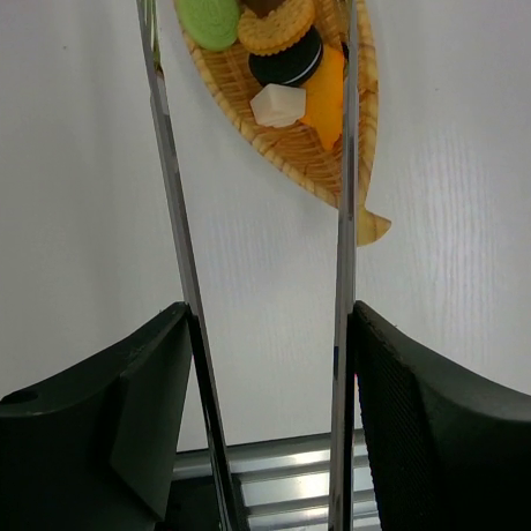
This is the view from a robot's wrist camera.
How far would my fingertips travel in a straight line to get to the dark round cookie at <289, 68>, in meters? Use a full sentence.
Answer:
The gap from the gripper tips to the dark round cookie at <289, 68> is around 0.176 m.
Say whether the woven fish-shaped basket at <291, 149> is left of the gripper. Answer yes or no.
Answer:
No
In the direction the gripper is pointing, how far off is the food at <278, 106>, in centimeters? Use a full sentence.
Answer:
Ignoring sideways offset, the food at <278, 106> is ahead of the fingertips along the gripper's axis by 15.7 cm.
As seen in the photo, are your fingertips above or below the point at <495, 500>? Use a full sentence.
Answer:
In the photo, the fingertips are above the point at <495, 500>.
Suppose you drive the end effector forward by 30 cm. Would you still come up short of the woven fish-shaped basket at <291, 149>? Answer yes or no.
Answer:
No
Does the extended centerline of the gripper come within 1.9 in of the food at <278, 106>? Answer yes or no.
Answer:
Yes
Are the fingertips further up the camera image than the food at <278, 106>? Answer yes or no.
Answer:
No.
